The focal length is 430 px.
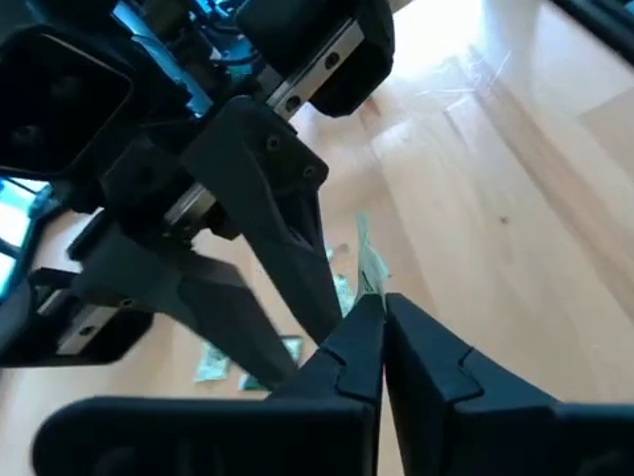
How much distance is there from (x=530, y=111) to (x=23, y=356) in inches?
13.52

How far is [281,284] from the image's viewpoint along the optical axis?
0.126m

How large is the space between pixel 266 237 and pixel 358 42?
0.078 metres

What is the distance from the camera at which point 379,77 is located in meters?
0.173

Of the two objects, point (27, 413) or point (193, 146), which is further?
point (27, 413)

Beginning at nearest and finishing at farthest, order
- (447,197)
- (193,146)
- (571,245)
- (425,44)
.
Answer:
(193,146) < (571,245) < (447,197) < (425,44)

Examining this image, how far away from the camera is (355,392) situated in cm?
6.0

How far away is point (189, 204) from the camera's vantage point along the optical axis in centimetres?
16.0

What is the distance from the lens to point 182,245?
16.6 centimetres

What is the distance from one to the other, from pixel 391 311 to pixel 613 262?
207 mm

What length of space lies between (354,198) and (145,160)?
9.27 inches

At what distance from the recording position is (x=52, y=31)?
11.0cm

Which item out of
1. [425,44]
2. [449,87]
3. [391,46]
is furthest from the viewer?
[425,44]

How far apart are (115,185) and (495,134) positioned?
0.913 feet

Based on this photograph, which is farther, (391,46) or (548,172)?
(548,172)

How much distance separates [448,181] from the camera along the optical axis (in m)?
0.324

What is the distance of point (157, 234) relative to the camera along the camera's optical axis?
160 millimetres

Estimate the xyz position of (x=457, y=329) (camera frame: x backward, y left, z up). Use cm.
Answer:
(-26.2, -8.8, -5.7)

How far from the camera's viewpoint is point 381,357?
7.4 centimetres

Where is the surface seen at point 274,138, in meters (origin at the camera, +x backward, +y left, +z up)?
(-0.142, 0.014, 0.033)

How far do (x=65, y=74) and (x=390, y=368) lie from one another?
11.7 cm

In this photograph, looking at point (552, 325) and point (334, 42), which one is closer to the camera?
point (334, 42)

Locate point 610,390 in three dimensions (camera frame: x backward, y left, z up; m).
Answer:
(-0.206, -0.147, -0.076)
